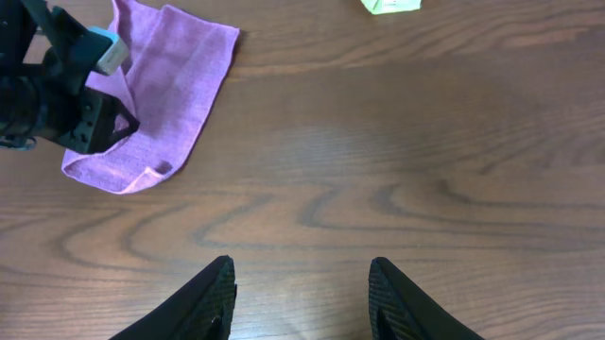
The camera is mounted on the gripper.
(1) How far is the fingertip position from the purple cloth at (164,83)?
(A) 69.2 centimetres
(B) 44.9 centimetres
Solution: B
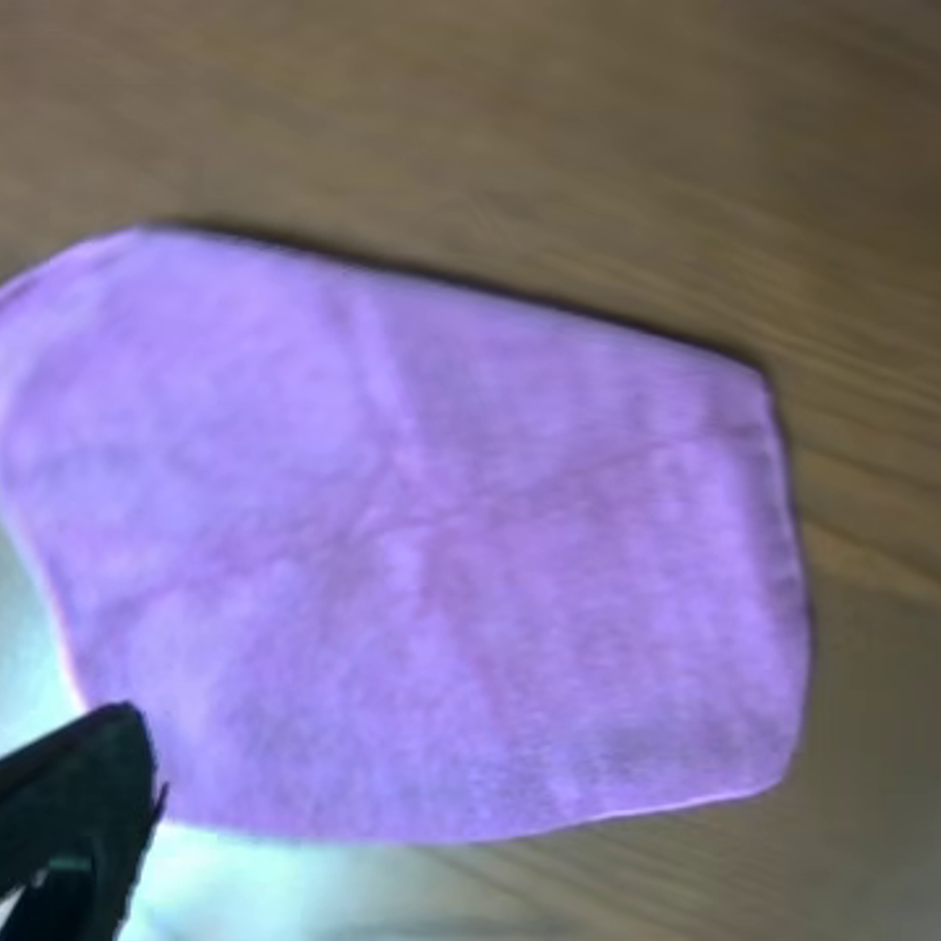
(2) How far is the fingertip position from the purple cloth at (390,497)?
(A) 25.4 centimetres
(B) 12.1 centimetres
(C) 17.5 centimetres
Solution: A
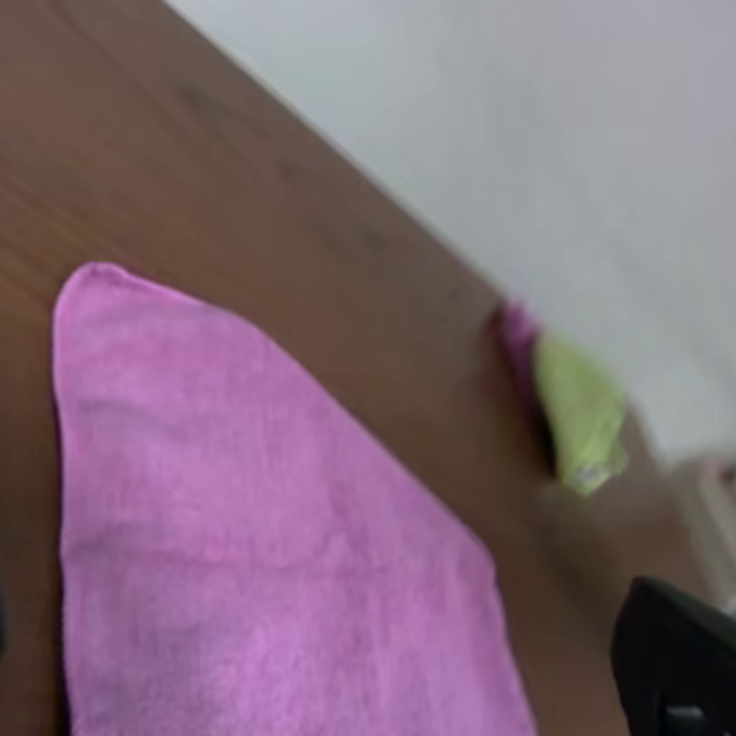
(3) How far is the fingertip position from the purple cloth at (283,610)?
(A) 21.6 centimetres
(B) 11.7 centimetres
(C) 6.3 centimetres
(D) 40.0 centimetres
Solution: A
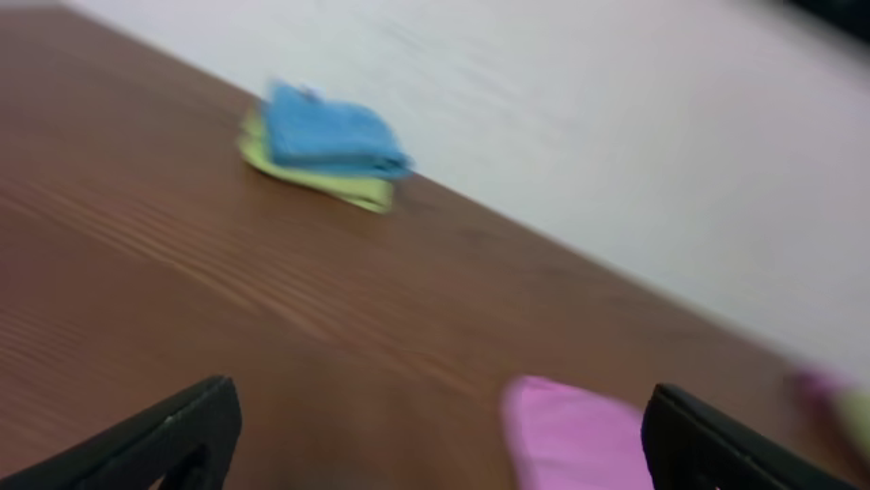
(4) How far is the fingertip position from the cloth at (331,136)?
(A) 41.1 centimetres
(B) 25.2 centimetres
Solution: A
